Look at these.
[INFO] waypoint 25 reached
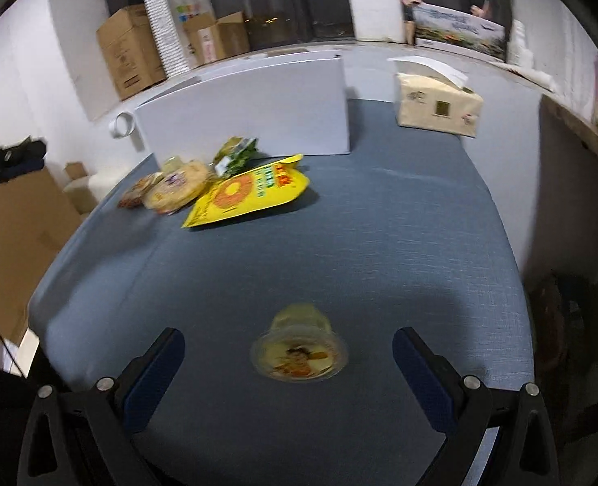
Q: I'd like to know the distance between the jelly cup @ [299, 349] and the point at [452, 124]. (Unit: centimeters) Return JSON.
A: {"estimate_cm": 38.4}
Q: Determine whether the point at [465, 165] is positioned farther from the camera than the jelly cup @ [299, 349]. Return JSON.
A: {"estimate": true}
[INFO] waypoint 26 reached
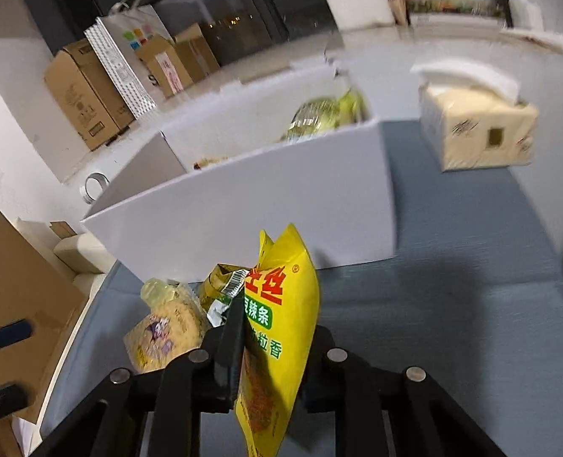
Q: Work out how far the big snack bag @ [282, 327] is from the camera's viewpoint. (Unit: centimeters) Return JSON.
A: {"estimate_cm": 7.9}
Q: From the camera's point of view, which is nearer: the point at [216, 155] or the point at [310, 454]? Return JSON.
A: {"estimate": "point at [310, 454]"}
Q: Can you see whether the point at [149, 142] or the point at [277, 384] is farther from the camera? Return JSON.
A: {"estimate": "point at [149, 142]"}
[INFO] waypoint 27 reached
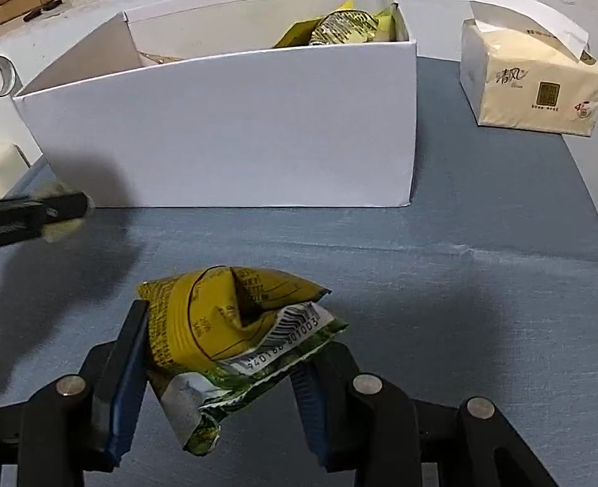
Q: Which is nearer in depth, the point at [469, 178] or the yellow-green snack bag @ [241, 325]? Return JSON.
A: {"estimate": "yellow-green snack bag @ [241, 325]"}
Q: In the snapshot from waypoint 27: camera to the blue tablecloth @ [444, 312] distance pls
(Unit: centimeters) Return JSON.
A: {"estimate_cm": 21.2}
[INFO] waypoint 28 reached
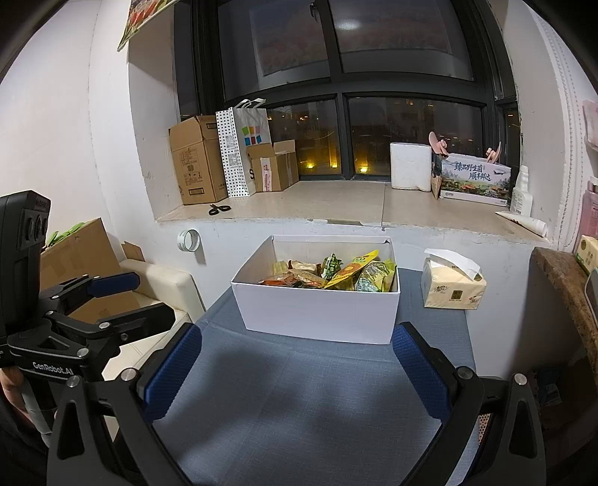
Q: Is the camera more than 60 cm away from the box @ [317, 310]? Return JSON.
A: {"estimate": false}
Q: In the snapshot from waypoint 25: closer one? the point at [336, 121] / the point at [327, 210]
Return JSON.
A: {"estimate": "point at [327, 210]"}
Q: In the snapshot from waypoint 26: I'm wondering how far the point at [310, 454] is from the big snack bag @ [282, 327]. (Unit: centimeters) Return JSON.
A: {"estimate_cm": 11.6}
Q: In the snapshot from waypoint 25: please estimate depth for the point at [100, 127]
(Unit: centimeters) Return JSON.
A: {"estimate_cm": 62.5}
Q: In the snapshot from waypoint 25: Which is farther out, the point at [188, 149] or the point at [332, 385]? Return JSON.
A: {"estimate": "point at [188, 149]"}
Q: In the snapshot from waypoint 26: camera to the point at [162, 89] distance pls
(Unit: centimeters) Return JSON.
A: {"estimate_cm": 68.9}
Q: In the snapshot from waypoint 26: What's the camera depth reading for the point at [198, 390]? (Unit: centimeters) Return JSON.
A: {"estimate_cm": 6.2}
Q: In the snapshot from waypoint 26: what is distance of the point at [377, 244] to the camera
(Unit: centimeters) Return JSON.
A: {"estimate_cm": 19.3}
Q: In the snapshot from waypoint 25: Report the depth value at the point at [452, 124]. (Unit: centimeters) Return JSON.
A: {"estimate_cm": 30.1}
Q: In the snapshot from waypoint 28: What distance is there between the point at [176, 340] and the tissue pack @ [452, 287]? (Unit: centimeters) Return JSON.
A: {"estimate_cm": 46.6}
